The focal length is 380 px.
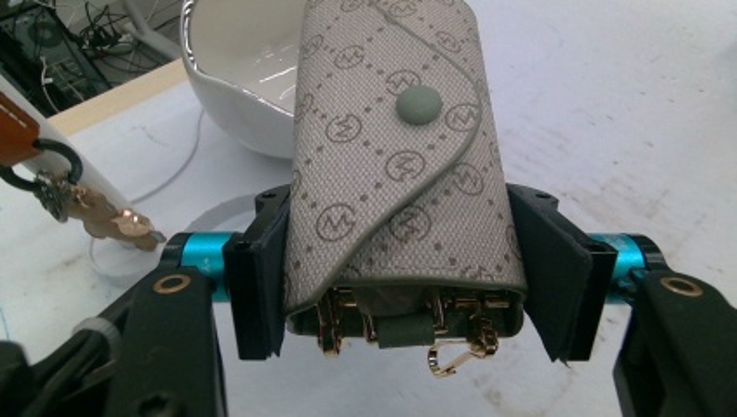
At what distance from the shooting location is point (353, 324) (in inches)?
3.39

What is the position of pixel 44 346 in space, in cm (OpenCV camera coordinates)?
(-18.0, 7.6, 20.7)

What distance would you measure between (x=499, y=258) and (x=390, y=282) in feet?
0.080

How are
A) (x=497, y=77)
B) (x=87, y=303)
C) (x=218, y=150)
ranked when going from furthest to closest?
(x=497, y=77)
(x=218, y=150)
(x=87, y=303)

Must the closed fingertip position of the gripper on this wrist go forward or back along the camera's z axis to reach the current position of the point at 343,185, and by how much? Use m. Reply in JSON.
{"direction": "back", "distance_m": 0.032}

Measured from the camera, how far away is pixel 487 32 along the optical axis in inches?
13.78

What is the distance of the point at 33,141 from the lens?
149 mm

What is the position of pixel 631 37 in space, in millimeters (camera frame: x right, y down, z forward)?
(233, -152, 331)

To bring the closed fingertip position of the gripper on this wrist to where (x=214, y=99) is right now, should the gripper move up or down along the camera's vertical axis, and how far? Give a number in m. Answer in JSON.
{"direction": "up", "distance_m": 0.065}

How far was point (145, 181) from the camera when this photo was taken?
271mm

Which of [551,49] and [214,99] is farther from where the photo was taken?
[551,49]

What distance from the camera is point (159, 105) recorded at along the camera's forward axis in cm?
32.3

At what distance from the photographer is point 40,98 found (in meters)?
1.158

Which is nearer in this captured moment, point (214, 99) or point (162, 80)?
point (214, 99)

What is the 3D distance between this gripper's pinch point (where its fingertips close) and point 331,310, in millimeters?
38

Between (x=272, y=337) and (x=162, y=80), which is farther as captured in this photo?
(x=162, y=80)

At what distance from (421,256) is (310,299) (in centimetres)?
2.4

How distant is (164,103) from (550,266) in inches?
13.49

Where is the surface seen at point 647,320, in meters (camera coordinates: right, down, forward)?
(0.048, 0.019, 0.064)

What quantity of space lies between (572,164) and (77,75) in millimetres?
1606

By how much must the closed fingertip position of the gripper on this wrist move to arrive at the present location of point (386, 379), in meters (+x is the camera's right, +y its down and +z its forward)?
(-0.001, 0.076, 0.071)

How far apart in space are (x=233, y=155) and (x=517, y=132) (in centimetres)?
20.2

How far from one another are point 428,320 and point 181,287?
5.1cm

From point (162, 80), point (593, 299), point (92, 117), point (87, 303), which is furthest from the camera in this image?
point (162, 80)

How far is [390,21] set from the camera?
9.9cm

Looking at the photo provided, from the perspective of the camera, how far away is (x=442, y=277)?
7.7cm

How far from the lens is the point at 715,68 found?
0.300 m
